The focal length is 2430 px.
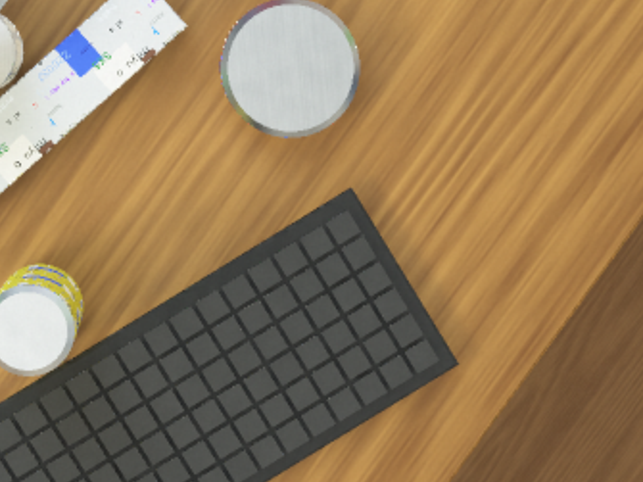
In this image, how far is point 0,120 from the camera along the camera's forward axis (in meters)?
1.476

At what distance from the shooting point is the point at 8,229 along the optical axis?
4.978 feet

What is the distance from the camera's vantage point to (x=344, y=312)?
1517 mm

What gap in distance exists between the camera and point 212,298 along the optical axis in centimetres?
151.1

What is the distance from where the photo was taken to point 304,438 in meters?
1.522

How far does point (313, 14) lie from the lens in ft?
4.863

